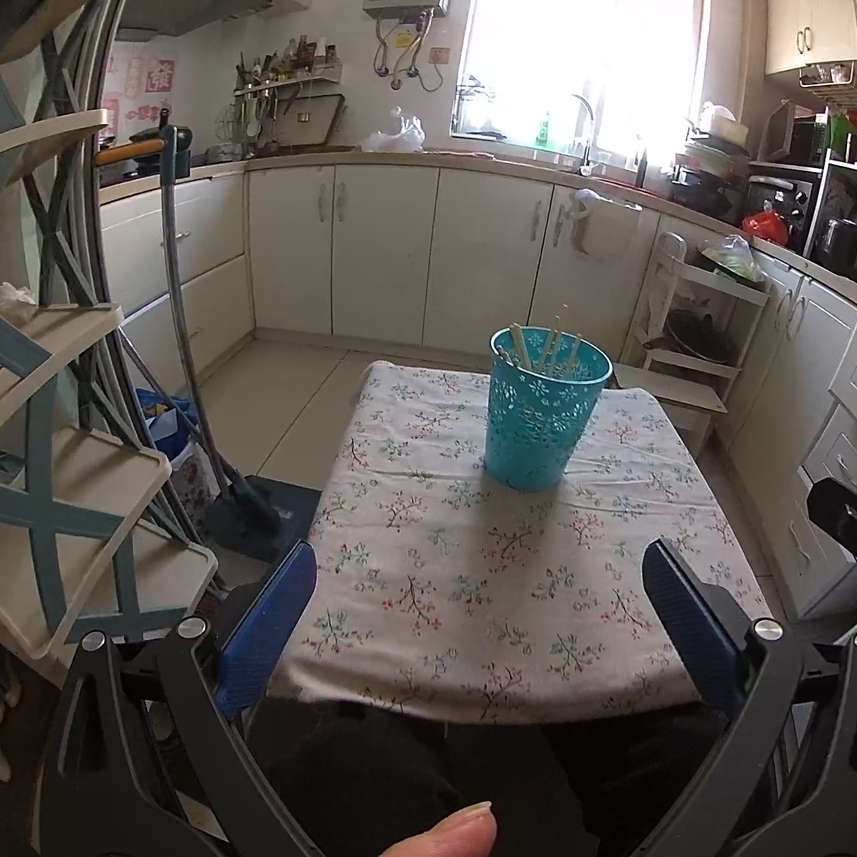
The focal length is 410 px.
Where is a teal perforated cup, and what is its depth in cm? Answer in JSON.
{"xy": [546, 415], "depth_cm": 40.6}
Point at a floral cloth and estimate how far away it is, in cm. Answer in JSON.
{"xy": [493, 581], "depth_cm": 37.1}
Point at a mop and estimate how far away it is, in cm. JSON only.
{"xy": [247, 507], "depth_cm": 74.1}
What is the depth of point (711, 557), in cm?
41.3
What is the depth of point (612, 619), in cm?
34.4
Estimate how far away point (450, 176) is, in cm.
114.0
